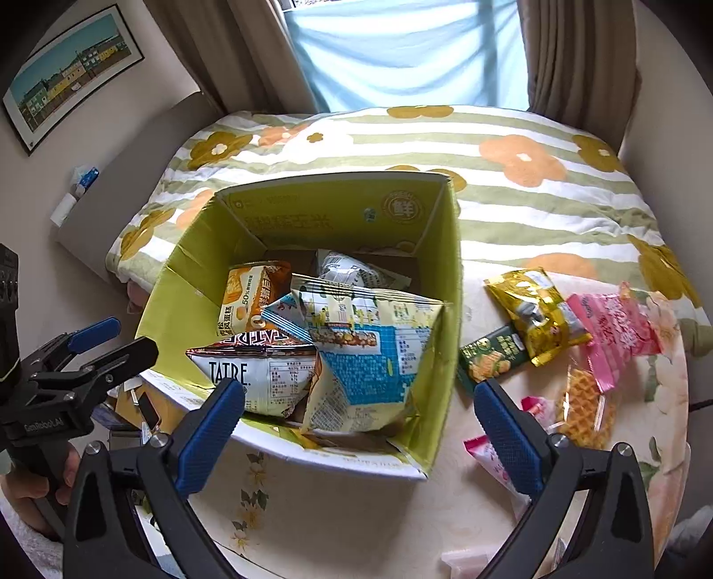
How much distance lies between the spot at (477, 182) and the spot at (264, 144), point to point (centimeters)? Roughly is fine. 86 cm.
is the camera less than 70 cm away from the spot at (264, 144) Nope.
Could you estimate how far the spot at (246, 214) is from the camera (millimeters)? 343 mm.
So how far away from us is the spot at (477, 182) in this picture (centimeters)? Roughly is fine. 64 cm.
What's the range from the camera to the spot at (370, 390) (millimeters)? 174 mm.
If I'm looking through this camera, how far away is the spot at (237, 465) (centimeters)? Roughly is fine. 26 cm.
